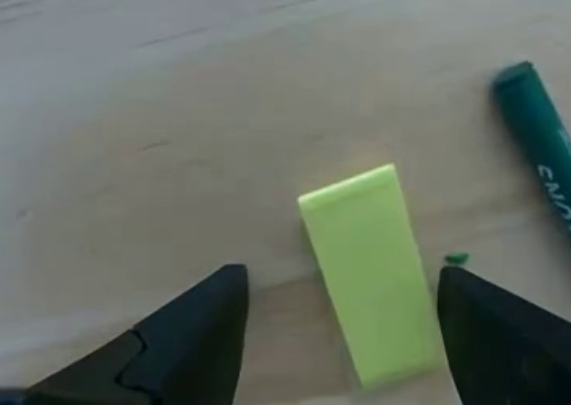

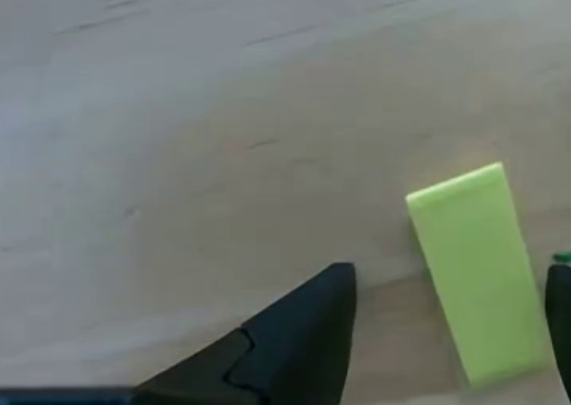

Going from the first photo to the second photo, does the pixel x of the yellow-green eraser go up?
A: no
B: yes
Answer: B
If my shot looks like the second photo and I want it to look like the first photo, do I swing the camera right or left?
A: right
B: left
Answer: A
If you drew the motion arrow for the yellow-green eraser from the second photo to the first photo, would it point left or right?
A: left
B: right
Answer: A
